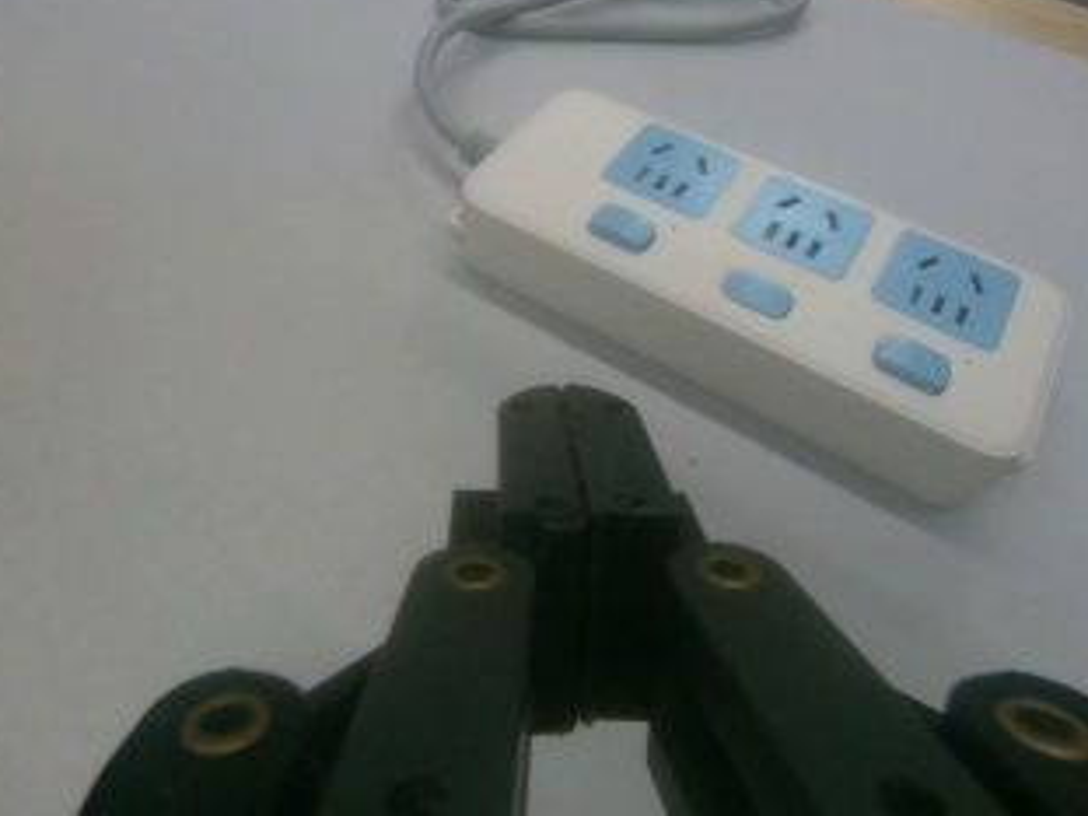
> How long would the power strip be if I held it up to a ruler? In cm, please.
16.3
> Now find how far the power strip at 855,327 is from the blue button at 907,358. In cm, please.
1.5
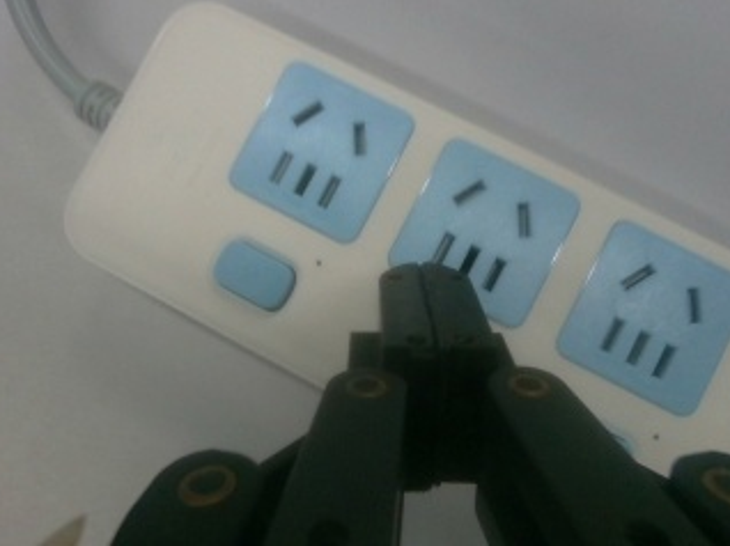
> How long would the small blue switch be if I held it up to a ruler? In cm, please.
1.8
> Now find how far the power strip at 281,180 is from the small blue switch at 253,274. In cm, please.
2.3
